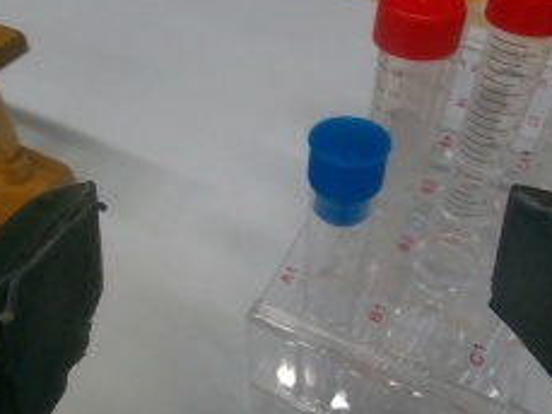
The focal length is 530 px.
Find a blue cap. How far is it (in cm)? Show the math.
Location: (350, 143)
Edges: (349, 119), (349, 225)
Size in the image = 225 − 119 = 106 px
Physical size ≈ 2.2 cm
Depth = focal length × physical size ÷ size in the image = 530 × 2.2 ÷ 106 = 11.0 cm
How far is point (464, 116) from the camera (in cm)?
16.3
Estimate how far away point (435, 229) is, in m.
0.15
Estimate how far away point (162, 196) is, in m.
0.26
